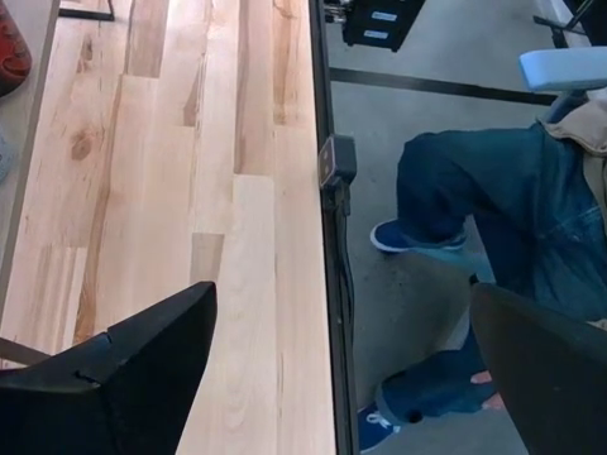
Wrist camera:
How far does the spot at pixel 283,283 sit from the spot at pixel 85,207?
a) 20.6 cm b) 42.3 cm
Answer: a
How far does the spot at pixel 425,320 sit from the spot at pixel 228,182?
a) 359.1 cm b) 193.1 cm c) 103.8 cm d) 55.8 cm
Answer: c
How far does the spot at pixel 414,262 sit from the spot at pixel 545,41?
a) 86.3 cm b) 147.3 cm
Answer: b
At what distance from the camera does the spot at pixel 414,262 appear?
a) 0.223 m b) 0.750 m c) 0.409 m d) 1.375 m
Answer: d
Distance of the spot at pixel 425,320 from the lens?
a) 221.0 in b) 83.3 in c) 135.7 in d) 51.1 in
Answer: d
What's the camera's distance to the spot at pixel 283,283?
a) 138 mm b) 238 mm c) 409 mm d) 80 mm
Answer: c
